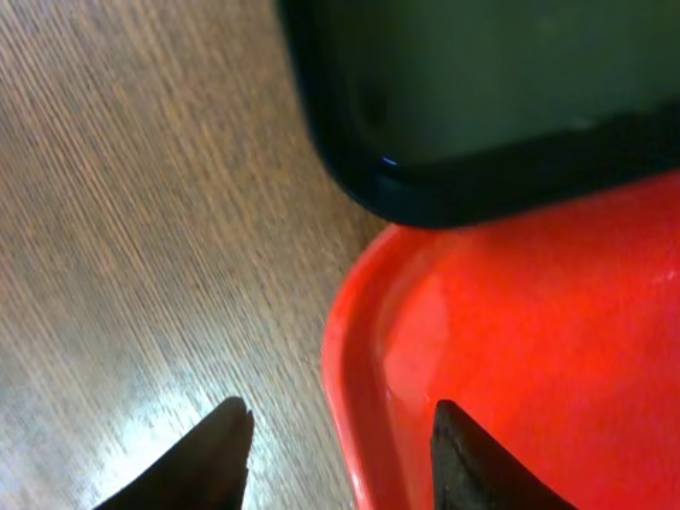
- Guess how far the surface at column 359, row 271 is from the lens. (in m) A rough figure will do. Digits only.
= 0.12
- Could you estimate how far the surface at column 203, row 428 is from the camera in m? A rough figure will do. Digits only.
= 0.08
- the depth at the surface at column 580, row 404 in m? A rough figure will do. Digits only.
= 0.14
